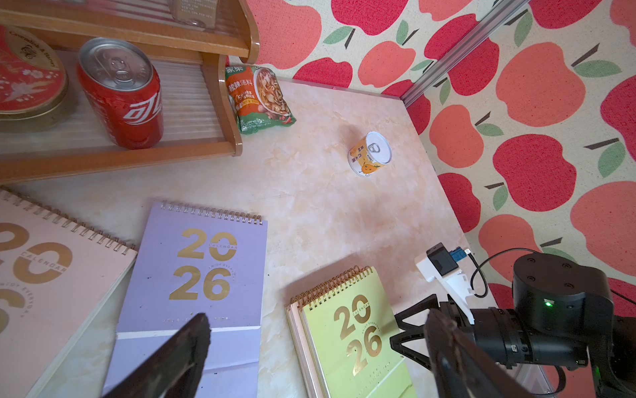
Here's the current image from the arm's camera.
Check whether the distance from the camera to pixel (297, 281) exceeds 20 cm. Yes or no? -> yes
how far away is pixel (108, 287) from the camera in this shot -> 23 cm
Please identify which of pixel (369, 14) and pixel (540, 139) is nearest the camera. -> pixel (369, 14)
What's the as-the-crow-flies distance from pixel (369, 14) to pixel (213, 109)? -> 38 cm
Out of pixel (370, 163) and pixel (213, 109), which one is the farther away? -> pixel (370, 163)
Estimate the distance from the camera to pixel (364, 225). -> 46 cm
